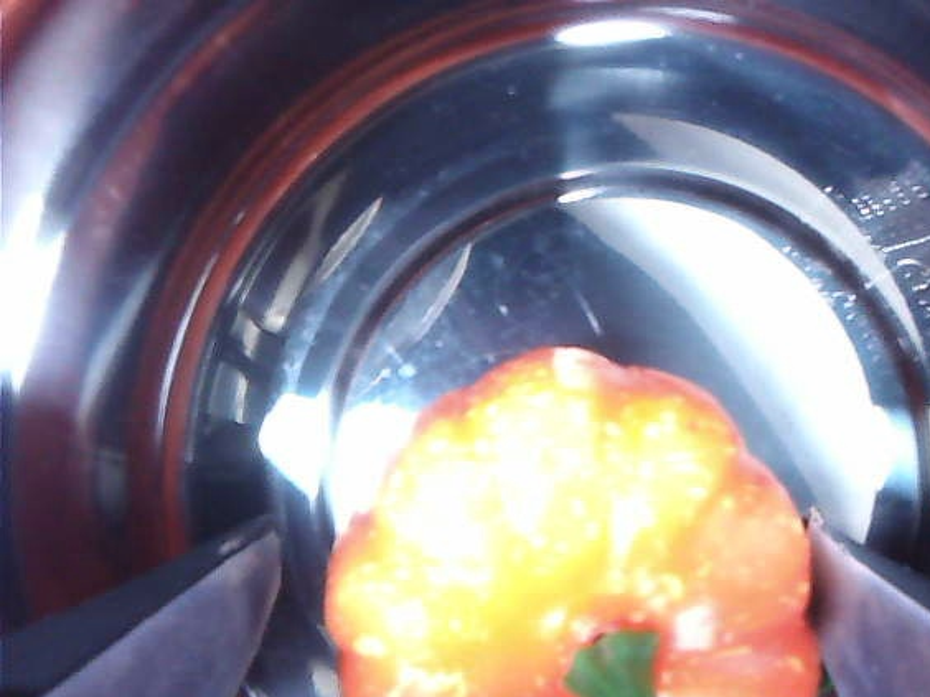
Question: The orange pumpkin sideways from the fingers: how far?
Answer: Right 0.3 cm

